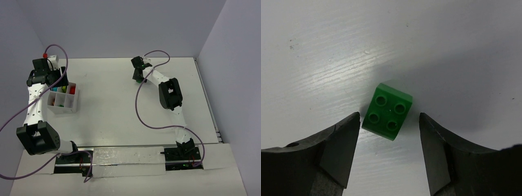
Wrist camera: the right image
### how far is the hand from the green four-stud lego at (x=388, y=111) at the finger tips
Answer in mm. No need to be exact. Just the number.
20

